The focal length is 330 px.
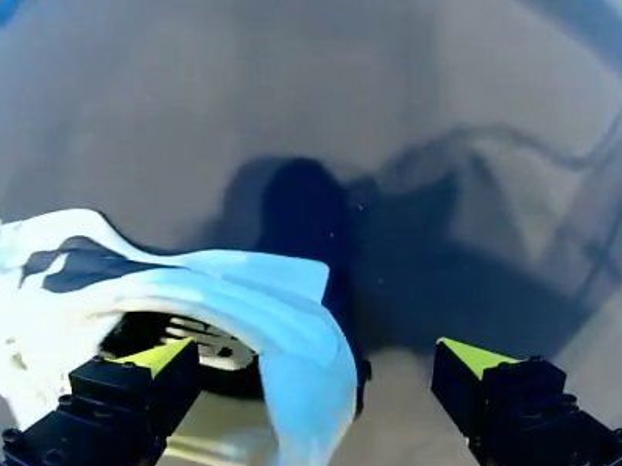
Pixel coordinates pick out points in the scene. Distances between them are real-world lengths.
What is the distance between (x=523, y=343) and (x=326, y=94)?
21.4cm

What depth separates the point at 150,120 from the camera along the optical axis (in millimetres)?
187

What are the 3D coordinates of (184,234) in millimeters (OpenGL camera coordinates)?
(-76, -1, -190)

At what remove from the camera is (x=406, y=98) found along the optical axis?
184 millimetres

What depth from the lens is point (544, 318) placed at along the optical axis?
0.19 metres

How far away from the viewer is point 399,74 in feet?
0.60

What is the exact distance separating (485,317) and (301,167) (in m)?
0.15

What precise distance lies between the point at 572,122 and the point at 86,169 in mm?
360

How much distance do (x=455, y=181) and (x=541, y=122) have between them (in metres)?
0.09

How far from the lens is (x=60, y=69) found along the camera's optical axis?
18.6 cm

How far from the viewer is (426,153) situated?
186mm

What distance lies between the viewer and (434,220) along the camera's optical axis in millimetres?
187

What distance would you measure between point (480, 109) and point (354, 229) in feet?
0.38

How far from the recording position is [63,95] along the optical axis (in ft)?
0.61

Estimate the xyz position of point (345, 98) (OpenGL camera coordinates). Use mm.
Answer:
(20, 80, -185)

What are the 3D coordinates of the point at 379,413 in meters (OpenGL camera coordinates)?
(0.044, -0.120, -0.192)

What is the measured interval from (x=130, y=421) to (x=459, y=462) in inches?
9.68

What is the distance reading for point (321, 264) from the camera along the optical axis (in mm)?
185
